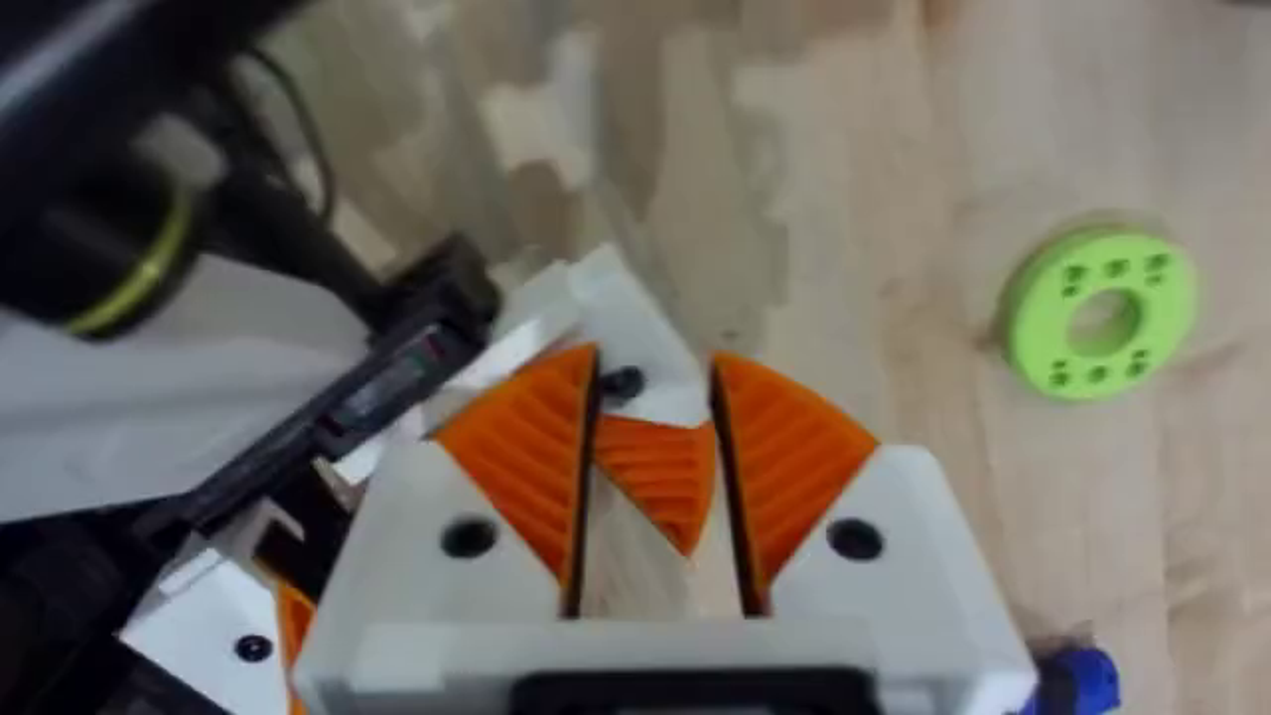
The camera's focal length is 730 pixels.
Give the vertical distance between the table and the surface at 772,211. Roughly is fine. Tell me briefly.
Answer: Measured up from the table, the surface at 772,211 is at 0.00 m.
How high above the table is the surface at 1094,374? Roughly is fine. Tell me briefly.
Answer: Measured up from the table, the surface at 1094,374 is at 0.02 m.
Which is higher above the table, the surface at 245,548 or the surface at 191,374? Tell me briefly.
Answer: Of the surface at 245,548 and the surface at 191,374, the surface at 191,374 is higher.
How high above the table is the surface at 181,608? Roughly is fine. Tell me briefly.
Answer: The surface at 181,608 is 0.19 m above the table.
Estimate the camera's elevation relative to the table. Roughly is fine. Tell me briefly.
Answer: The camera is 0.34 m above the table.
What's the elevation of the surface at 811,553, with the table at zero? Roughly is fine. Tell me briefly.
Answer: The surface at 811,553 is 0.26 m above the table.
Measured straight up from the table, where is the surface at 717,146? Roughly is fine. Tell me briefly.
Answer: Measured up from the table, the surface at 717,146 is at 0.00 m.
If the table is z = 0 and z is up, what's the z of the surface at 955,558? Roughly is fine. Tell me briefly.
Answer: Relative to the table, the height of the surface at 955,558 is 0.27 m.
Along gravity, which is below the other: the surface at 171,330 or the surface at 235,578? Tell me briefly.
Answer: Of the surface at 171,330 and the surface at 235,578, the surface at 235,578 is lower.
